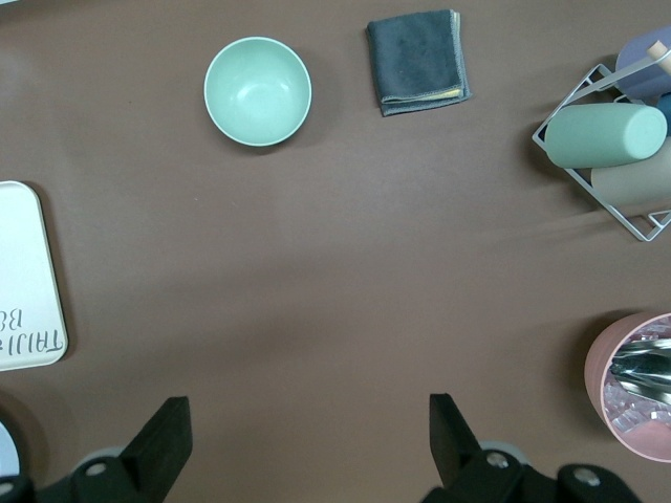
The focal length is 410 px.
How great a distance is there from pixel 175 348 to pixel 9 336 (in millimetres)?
241

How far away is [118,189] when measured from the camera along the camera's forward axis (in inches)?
22.44

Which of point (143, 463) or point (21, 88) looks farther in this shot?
point (21, 88)

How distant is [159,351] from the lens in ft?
1.941

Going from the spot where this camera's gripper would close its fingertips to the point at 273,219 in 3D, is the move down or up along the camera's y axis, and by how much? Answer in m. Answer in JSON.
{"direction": "up", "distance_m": 0.107}

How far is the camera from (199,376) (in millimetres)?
595

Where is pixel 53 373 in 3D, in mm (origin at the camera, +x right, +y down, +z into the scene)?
(-420, 178, 594)

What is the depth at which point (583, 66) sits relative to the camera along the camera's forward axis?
55.9 centimetres

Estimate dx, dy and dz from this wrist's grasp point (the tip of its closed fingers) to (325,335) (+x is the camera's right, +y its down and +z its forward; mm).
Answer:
(-8, 61, 427)

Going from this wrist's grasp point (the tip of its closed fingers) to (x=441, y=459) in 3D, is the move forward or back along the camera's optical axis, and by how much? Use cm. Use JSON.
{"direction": "back", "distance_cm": 3.2}

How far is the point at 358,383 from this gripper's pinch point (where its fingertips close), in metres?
0.456

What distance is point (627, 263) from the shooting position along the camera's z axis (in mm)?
585

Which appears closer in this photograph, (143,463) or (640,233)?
(143,463)

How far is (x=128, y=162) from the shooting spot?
0.567 metres

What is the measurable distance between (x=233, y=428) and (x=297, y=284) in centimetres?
23.8

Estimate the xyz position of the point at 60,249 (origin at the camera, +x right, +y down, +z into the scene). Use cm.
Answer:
(-39.9, -0.5, 57.7)

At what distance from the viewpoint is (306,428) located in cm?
60.4

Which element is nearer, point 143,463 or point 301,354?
point 143,463

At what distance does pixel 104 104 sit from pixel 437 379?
2.024 ft

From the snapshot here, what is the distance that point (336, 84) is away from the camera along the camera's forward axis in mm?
559

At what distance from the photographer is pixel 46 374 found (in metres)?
0.594

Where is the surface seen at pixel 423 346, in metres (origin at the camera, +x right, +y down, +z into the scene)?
(0.124, 0.137, 0.594)

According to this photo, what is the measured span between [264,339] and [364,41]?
442 mm

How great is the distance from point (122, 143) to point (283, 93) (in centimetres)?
23.8

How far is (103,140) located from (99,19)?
163mm
